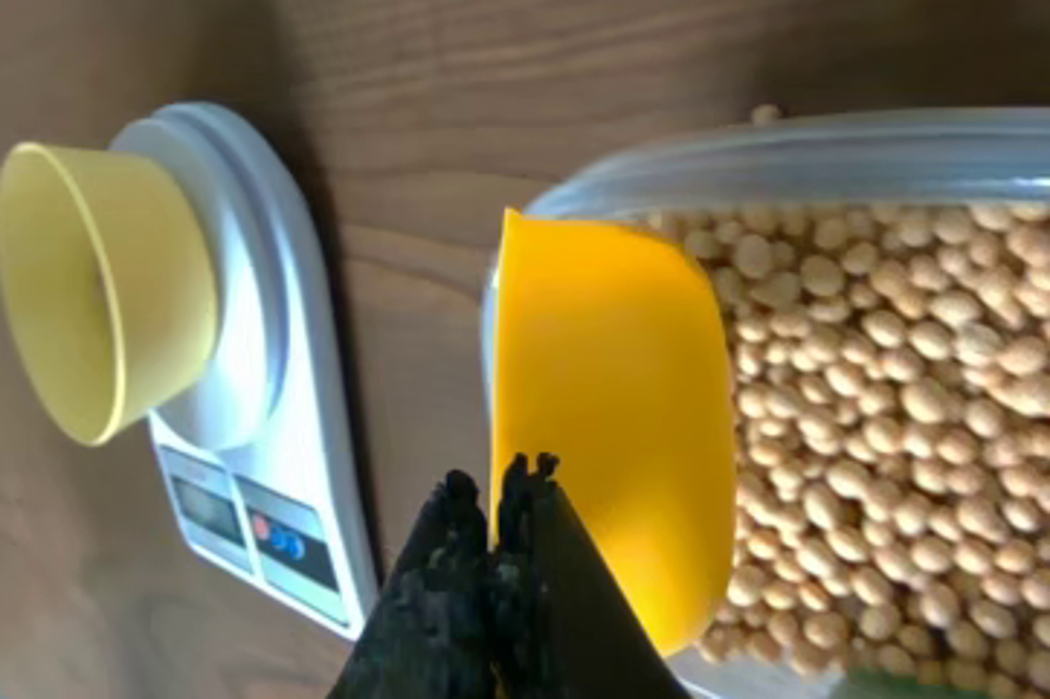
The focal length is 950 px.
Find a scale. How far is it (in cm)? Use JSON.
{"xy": [253, 439], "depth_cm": 39.2}
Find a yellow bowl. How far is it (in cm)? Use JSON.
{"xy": [105, 259], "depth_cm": 32.2}
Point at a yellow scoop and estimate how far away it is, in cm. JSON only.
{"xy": [613, 381], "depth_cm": 11.6}
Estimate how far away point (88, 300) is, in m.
0.412
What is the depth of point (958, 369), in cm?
16.4
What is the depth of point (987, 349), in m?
0.161
